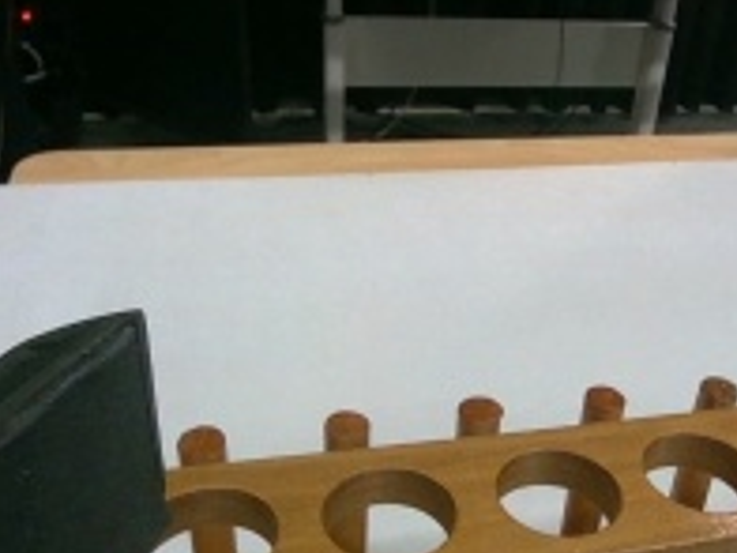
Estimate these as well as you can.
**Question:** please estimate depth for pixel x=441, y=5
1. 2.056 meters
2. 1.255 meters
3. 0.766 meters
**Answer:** 1. 2.056 meters

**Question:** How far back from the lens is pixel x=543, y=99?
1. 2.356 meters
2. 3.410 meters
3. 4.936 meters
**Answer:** 1. 2.356 meters

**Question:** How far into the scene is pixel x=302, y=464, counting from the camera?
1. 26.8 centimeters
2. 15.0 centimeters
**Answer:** 2. 15.0 centimeters

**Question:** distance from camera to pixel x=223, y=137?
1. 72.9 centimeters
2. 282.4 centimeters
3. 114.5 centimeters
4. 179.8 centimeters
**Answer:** 4. 179.8 centimeters

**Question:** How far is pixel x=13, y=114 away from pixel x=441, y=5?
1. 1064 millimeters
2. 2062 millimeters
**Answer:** 1. 1064 millimeters

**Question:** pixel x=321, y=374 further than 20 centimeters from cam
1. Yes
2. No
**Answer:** 1. Yes

